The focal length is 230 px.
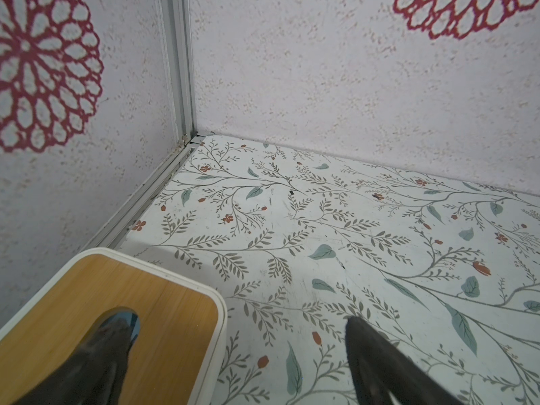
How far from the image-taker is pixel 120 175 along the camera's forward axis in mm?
315

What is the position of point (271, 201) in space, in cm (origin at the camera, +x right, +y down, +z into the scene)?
(-0.1, -0.2, 31.5)

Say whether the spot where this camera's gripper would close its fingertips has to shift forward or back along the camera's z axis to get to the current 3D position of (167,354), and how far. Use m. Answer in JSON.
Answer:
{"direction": "forward", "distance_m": 0.030}

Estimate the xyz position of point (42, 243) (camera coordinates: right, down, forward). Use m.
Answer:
(-0.249, 0.042, 0.218)

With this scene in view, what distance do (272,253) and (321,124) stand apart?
0.896ft

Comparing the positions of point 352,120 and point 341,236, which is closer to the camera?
point 341,236

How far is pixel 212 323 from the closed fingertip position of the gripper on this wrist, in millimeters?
55

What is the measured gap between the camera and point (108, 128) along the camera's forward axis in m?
0.276

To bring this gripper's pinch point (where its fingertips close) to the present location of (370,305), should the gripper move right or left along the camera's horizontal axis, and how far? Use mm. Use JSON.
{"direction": "right", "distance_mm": 107}

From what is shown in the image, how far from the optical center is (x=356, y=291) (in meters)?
0.239

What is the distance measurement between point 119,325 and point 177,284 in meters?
0.073

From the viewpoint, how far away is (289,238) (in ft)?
0.898

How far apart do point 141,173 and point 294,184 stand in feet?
0.840

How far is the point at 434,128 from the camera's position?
0.413 metres

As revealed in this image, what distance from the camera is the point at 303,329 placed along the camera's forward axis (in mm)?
205

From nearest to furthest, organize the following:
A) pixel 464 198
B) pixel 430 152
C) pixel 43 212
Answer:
pixel 43 212
pixel 464 198
pixel 430 152

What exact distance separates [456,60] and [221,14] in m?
0.350

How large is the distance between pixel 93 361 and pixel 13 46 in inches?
9.98

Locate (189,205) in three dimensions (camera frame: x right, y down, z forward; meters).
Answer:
(-0.107, 0.004, 0.288)

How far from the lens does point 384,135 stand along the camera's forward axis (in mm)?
430

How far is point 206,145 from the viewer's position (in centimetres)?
39.6

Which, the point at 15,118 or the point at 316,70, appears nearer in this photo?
the point at 15,118

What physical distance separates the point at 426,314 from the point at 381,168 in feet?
0.766

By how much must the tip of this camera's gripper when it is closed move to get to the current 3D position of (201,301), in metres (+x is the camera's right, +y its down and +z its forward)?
(-0.033, 0.012, 0.054)

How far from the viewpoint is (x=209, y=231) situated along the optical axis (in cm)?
26.4

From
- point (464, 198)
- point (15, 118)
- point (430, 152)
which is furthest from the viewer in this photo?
point (430, 152)

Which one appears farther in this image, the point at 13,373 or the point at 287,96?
the point at 287,96
